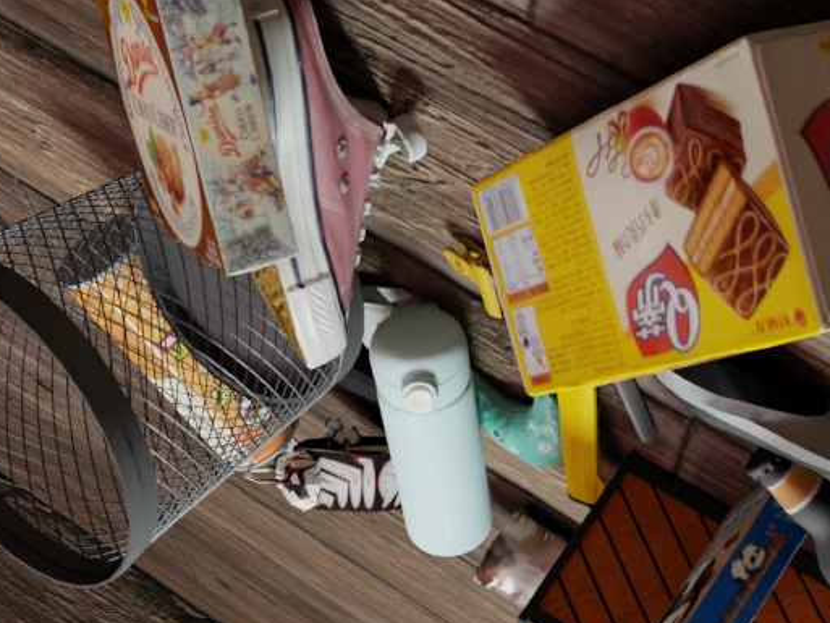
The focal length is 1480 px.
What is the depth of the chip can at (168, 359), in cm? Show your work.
Edge pixels: (87, 234), (247, 452)
Physical size parallel to the image plane ≈ 21.1 cm
Size in pixels = sqrt((247 - 87)^2 + (452 - 234)^2) = 270 px
Depth = focal length * physical size / size in pixels = 1480 * 21.1 / 270 = 115.7 cm
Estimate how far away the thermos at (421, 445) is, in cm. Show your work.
Edge pixels: (407, 303), (455, 557)
Physical size parallel to the image plane ≈ 17.9 cm
Size in pixels = sqrt((455 - 407)^2 + (557 - 303)^2) = 258 px
Depth = focal length * physical size / size in pixels = 1480 * 17.9 / 258 = 102.7 cm
